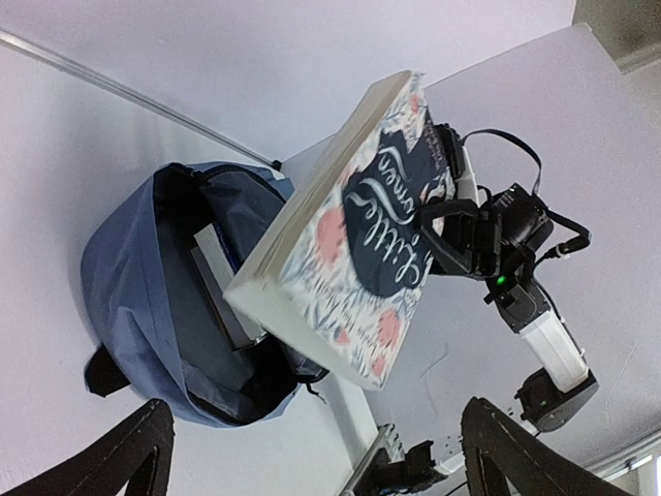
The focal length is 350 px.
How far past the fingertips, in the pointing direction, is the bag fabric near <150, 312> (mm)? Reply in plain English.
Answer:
Counting only the direction the gripper points, the bag fabric near <150, 312> is ahead of the jaw tips by 151 millimetres.
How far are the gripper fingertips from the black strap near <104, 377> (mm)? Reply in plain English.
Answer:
From the end effector fingertips to the black strap near <104, 377> it is 282 millimetres.
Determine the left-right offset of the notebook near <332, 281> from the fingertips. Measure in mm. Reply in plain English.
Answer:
To line the gripper up with the notebook near <332, 281>, it needs to move 5 millimetres to the right.
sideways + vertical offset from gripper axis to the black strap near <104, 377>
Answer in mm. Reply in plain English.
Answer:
The in-plane displacement from the gripper axis to the black strap near <104, 377> amounts to 206 millimetres to the left and 146 millimetres down.
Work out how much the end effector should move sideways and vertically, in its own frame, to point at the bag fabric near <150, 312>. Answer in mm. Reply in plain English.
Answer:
The in-plane displacement from the gripper axis to the bag fabric near <150, 312> amounts to 143 millimetres to the left and 80 millimetres down.
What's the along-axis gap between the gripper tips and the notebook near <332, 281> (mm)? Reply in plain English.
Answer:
The notebook near <332, 281> lies ahead of the gripper tips, along the gripper axis, by 91 millimetres.
